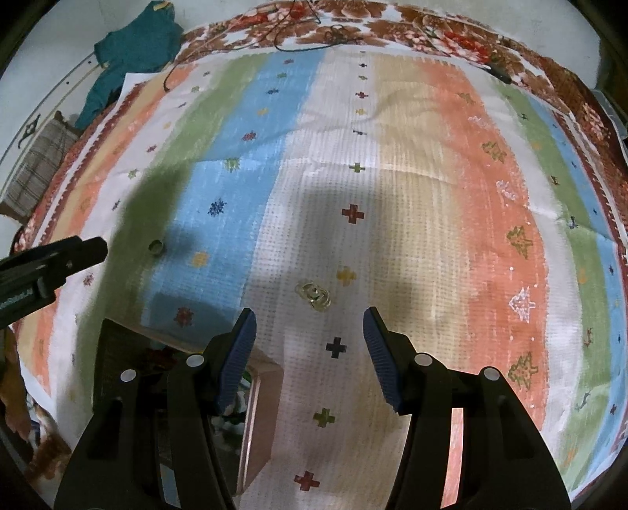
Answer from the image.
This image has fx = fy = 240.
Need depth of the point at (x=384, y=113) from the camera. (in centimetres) 27.2 centimetres.
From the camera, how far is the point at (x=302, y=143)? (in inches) 10.2 inches.
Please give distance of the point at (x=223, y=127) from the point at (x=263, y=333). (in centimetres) 28.8 centimetres.
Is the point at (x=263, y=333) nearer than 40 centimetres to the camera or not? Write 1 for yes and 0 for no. 1
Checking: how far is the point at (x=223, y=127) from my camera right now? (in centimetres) 29.8 centimetres.
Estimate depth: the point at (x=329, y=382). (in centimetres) 16.4 centimetres.
